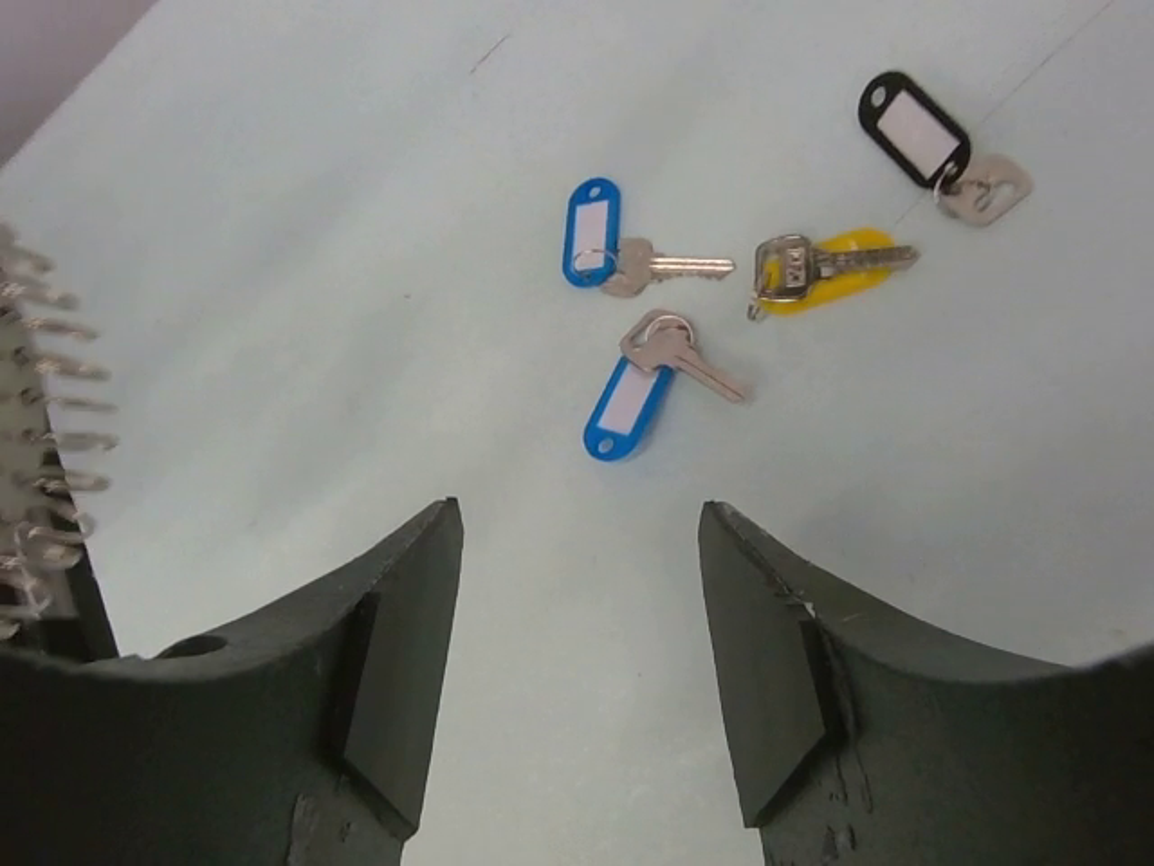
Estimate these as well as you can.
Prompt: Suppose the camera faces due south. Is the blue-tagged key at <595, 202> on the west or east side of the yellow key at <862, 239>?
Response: East.

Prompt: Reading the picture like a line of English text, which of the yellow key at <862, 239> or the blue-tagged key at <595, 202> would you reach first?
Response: The blue-tagged key.

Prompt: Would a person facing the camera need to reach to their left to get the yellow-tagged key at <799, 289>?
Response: Yes.

